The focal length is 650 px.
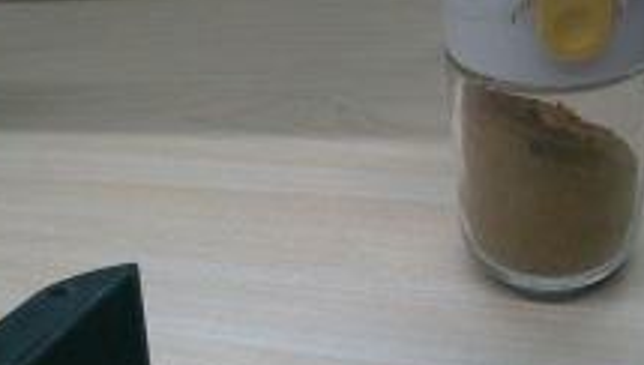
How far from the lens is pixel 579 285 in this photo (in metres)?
0.173

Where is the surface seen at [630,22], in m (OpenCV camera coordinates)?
(0.060, -0.031, 0.124)

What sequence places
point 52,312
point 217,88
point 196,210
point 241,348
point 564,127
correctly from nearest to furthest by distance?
point 52,312 < point 564,127 < point 241,348 < point 196,210 < point 217,88

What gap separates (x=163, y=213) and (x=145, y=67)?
145mm

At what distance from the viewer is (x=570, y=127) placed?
14.4cm

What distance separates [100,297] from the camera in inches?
3.17

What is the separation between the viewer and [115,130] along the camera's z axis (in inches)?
12.56

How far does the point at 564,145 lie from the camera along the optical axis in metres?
0.147

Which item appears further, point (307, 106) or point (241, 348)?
point (307, 106)

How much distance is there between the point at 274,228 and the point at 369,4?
20.3 centimetres

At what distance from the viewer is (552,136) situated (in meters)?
0.146

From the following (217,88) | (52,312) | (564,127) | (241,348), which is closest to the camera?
(52,312)

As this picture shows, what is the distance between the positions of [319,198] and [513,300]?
87 millimetres

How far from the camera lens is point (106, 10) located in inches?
18.29

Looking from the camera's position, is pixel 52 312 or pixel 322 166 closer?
pixel 52 312

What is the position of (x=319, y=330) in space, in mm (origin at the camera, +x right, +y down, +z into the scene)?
(-1, 44, 190)

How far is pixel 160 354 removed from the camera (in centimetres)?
19.5

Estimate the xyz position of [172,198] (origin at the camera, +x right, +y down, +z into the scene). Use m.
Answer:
(-0.057, 0.007, 0.263)

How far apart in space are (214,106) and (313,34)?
0.081 metres

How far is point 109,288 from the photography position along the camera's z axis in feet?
0.270

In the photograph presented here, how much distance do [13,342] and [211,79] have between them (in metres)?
0.286

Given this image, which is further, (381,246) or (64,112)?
(64,112)

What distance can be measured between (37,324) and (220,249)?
15.7 cm
